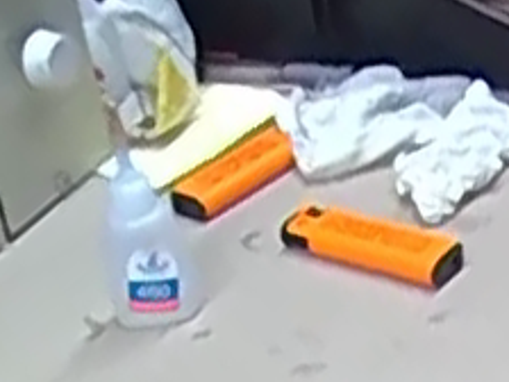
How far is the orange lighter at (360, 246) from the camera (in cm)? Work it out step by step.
Opposite edges: (281, 222), (462, 267)
True size ≈ 7.8 cm
Apparent size = √((462 − 281)² + (267 − 222)²) = 187 px
Focal length ≈ 1360 px
Distance = focal length × true size / apparent size = 1360 × 7.8 / 187 = 56.7 cm
